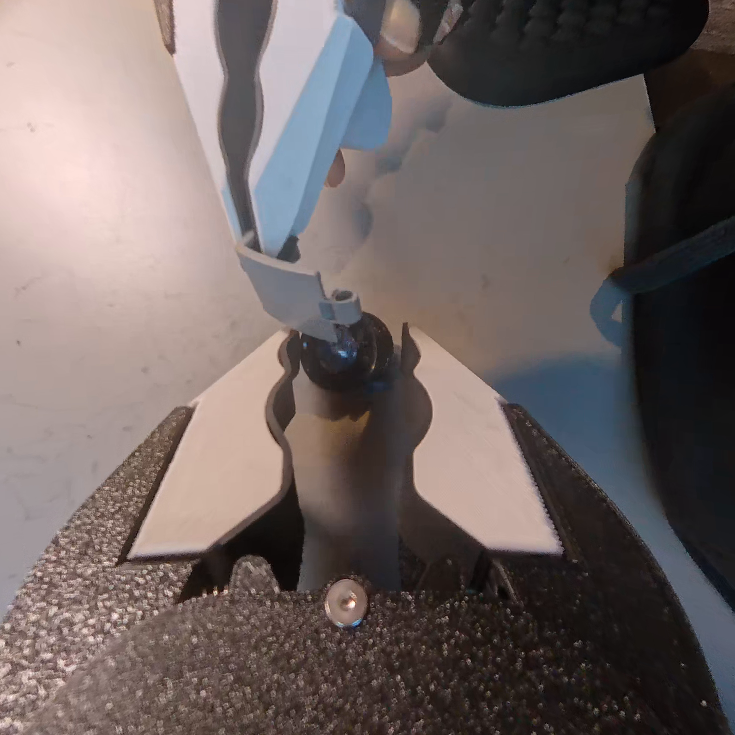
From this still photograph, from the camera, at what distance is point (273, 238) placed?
11.0 cm

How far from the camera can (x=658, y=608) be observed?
5.7 centimetres

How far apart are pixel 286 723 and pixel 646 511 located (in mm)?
171

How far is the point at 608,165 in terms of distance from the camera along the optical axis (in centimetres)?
20.9

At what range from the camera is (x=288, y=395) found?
10.6 cm

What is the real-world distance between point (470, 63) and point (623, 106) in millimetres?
97

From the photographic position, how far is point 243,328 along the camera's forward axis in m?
0.163

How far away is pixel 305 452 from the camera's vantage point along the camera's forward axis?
0.151 m

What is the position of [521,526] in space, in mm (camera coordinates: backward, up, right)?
(-67, -28, 27)

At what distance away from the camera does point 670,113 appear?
0.735ft

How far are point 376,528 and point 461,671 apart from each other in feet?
0.338

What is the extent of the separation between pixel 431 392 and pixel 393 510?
0.070 meters

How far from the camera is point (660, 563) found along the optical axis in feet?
0.499

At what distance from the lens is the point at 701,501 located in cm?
13.7

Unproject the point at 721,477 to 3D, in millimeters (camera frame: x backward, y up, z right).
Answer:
(-134, -38, 123)

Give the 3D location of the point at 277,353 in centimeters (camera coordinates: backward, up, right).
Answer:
(-11.5, 0.4, -2.8)

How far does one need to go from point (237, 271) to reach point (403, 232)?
8.2cm

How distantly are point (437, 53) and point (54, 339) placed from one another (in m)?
0.244
